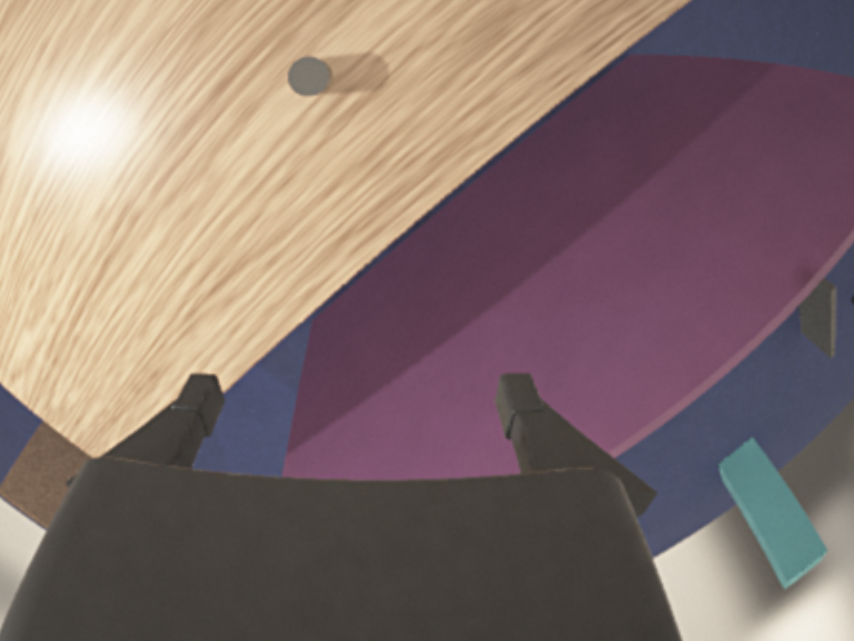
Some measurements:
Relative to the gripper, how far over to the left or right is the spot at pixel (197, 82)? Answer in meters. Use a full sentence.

I need to move sideways to line up with the spot at pixel (197, 82), and the move is 0.163 m to the left.

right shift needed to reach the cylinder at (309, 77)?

No.

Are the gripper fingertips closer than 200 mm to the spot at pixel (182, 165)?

No.

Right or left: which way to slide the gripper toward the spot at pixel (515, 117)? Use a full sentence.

Measured against the claw, the spot at pixel (515, 117) lies right.

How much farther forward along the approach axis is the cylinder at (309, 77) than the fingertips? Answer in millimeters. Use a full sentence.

In the pointing direction, the distance still to close between the jaws and the cylinder at (309, 77) is 255 mm.

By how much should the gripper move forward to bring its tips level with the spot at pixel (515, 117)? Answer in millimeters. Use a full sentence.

Ignoring sideways offset, the spot at pixel (515, 117) is ahead of the fingertips along the gripper's axis by 298 mm.

